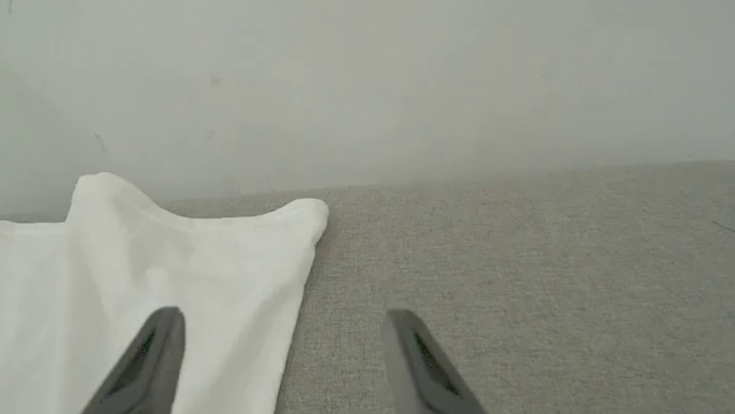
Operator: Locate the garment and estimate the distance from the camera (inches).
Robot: (x=205, y=287), 11 in
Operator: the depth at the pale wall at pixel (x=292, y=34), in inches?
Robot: 17 in
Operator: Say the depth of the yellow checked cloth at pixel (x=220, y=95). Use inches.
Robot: The camera can't see the yellow checked cloth from here.
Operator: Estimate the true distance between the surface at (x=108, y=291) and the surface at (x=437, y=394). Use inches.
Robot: 10 in
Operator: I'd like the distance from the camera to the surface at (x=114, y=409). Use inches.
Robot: 3 in
